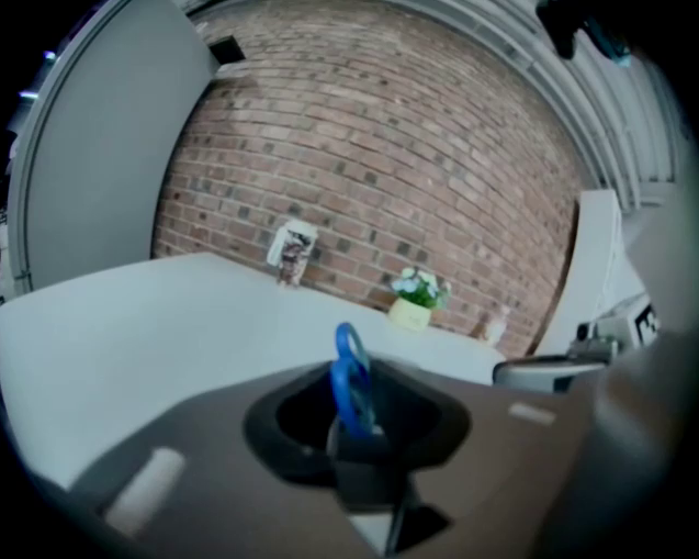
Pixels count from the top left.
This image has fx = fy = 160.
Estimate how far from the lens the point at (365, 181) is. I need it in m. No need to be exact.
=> 0.47 m
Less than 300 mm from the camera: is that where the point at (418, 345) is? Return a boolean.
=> false
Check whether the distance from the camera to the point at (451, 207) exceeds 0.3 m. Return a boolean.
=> true
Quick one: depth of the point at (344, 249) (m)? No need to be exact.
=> 0.52 m
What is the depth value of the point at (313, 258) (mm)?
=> 519 mm
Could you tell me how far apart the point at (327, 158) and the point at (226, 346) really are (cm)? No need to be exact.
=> 55 cm
